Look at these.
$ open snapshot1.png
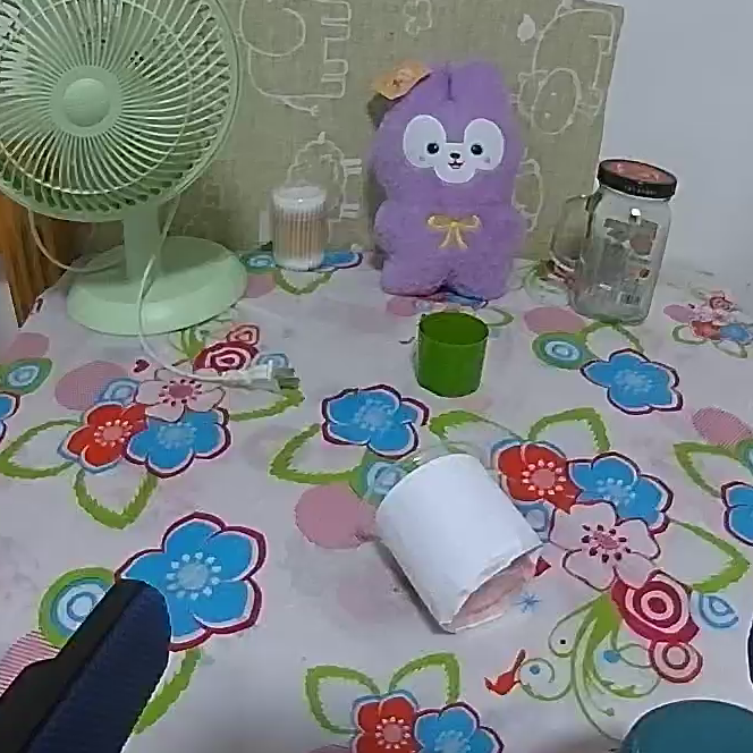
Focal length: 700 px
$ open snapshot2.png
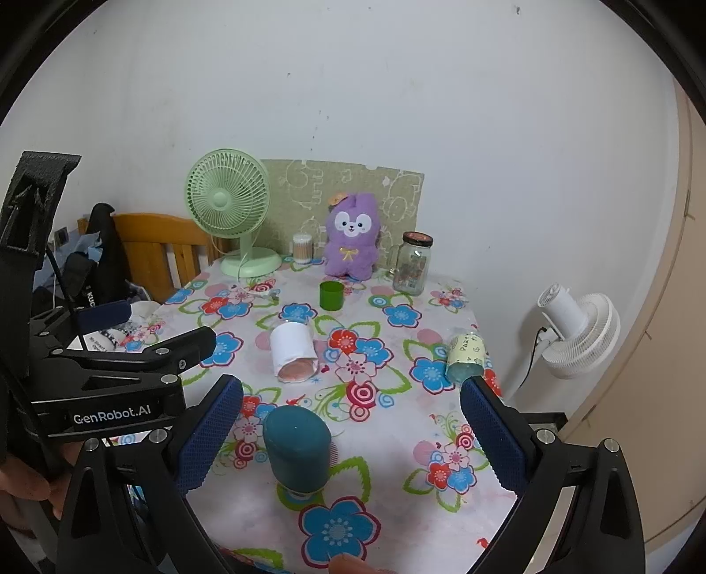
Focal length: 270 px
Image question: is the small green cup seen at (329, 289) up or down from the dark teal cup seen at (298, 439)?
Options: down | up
up
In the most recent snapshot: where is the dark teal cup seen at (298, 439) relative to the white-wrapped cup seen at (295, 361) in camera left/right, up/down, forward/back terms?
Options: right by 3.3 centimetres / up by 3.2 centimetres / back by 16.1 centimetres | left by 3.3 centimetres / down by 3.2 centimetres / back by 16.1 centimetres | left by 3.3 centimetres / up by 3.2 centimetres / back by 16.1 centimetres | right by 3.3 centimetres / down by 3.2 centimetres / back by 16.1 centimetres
right by 3.3 centimetres / down by 3.2 centimetres / back by 16.1 centimetres
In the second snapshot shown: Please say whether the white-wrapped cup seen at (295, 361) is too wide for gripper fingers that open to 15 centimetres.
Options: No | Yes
No
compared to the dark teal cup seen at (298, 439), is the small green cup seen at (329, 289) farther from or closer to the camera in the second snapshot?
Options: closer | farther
farther
